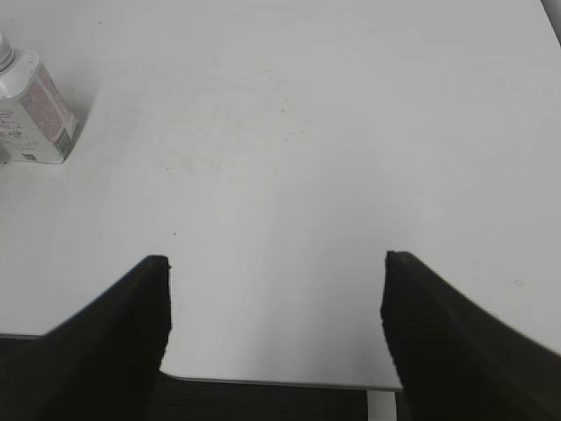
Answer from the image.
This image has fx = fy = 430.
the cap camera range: 0.34 m
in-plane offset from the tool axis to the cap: 0.21 m left and 0.03 m up
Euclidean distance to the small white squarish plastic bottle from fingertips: 0.34 m
